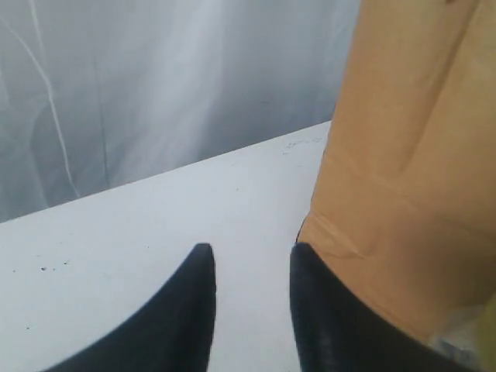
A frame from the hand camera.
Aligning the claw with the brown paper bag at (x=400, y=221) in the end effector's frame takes 10.2 cm right and 5.3 cm down.
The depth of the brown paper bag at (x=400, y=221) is 26.0 cm.
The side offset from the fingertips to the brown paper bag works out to 10.2 cm right.
